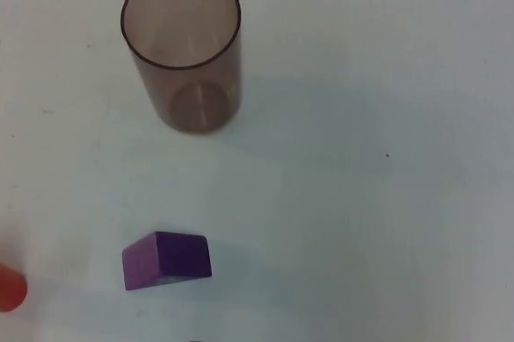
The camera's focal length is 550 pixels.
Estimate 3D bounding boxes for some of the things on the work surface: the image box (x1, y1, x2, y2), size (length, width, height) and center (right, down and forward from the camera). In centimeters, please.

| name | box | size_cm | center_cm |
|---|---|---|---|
| purple block | [122, 232, 212, 290] | [5.7, 3.2, 3.2] | [-6.0, 5.9, 35.0] |

